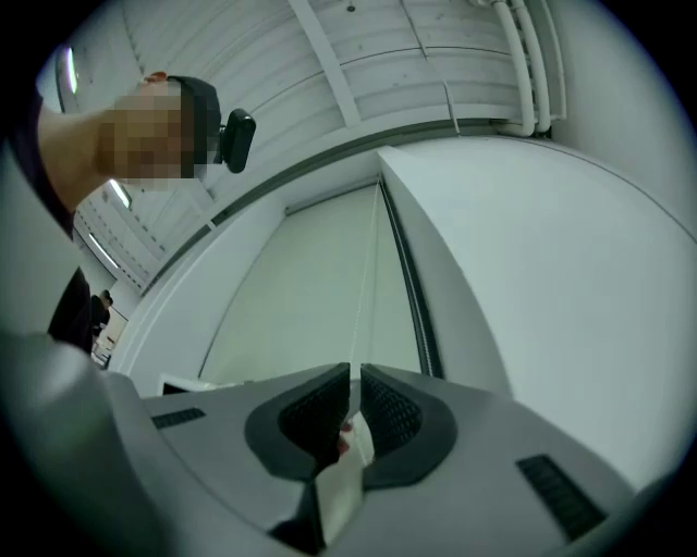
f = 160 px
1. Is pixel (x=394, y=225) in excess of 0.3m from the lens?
yes
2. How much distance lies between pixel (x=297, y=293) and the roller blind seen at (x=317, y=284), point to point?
roughly 0.077m
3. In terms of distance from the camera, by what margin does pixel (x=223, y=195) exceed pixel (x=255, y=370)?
roughly 0.947m
